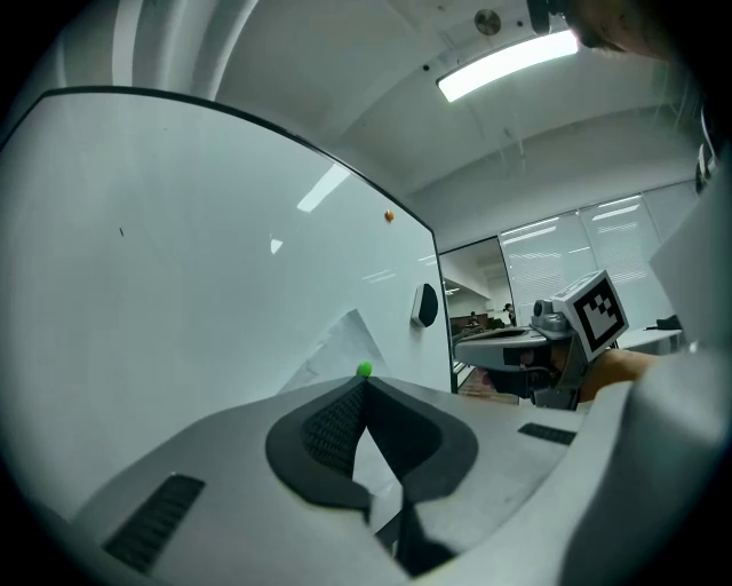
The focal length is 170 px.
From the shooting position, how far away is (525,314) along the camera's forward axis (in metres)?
1.742

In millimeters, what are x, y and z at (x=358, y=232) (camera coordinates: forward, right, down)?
(343, -16, -123)

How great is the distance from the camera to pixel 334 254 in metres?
0.288

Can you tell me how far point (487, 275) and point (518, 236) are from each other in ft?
2.421

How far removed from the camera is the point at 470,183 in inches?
87.13

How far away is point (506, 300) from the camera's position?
2.146 metres

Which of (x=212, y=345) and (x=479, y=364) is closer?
(x=212, y=345)

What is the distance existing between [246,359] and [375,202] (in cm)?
42.8

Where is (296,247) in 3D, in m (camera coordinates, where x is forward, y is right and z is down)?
(0.238, -0.102, -0.066)

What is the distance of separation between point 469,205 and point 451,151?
2.767ft

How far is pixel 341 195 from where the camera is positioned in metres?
0.326

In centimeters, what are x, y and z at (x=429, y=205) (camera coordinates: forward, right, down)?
(272.3, 109.5, -152.6)

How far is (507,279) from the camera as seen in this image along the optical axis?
2000mm

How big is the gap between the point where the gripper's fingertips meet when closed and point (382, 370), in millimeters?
229

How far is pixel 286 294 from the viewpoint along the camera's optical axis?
215mm

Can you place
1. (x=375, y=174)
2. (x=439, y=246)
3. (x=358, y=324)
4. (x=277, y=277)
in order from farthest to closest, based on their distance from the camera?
(x=439, y=246)
(x=375, y=174)
(x=358, y=324)
(x=277, y=277)

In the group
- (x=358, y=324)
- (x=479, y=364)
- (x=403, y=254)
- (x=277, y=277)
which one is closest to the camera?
(x=479, y=364)

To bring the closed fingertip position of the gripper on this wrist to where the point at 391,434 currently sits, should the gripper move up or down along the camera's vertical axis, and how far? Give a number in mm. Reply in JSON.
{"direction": "down", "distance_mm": 21}

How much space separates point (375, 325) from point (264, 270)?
215 mm

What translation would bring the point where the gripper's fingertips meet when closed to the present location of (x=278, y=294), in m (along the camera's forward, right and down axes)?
(0.098, -0.121, -0.051)

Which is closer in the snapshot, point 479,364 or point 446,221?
point 479,364

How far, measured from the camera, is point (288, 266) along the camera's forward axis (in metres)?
0.224

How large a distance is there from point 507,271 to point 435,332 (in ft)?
7.319

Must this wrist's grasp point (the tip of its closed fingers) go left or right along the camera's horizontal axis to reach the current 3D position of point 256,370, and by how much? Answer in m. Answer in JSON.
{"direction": "left", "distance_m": 0.134}

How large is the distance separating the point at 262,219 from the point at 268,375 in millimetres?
203

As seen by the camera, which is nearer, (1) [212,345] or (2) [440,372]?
(1) [212,345]

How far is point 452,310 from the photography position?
271.5cm
